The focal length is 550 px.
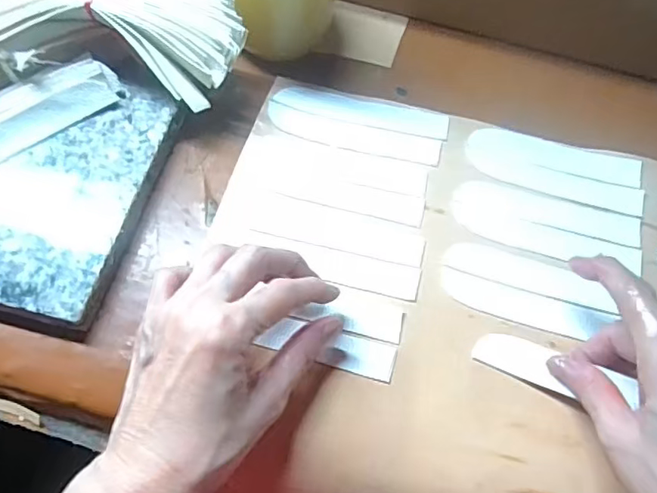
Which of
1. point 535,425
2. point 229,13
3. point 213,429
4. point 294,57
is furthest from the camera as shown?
point 294,57

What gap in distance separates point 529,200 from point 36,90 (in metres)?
0.33

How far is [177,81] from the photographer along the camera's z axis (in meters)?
0.34

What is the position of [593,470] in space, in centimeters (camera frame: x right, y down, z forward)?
(14.1, 11.9, 29.1)

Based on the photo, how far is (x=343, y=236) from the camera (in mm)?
353

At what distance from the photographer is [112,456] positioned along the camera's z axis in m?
0.24

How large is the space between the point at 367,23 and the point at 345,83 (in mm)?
61

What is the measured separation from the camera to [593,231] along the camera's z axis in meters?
0.36

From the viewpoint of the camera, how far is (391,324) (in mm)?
325

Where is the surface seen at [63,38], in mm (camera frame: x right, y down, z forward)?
(-167, -132, 344)

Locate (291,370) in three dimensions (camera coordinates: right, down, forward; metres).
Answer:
(-0.018, 0.062, 0.274)

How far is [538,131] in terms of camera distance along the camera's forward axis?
1.308 ft

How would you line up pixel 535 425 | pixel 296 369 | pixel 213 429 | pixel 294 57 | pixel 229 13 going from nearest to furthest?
pixel 213 429 → pixel 296 369 → pixel 535 425 → pixel 229 13 → pixel 294 57

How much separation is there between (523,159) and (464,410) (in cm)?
17.7

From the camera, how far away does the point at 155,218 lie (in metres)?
0.35

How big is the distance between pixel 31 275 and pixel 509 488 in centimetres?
28.8

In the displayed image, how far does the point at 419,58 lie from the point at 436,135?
0.07 metres

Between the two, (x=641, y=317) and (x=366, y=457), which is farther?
(x=366, y=457)

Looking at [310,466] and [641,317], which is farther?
[310,466]

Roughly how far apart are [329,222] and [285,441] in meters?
0.14

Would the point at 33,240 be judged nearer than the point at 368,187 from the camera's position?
Yes

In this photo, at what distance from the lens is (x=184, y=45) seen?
13.37 inches

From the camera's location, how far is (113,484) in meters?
0.23
